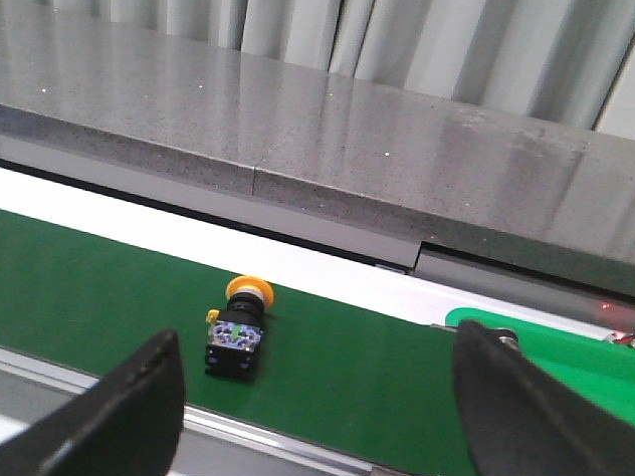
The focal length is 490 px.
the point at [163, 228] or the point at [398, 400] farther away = point at [163, 228]
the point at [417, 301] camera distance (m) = 0.580
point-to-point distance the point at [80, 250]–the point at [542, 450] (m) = 0.440
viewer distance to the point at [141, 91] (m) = 0.768
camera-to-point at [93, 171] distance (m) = 0.653
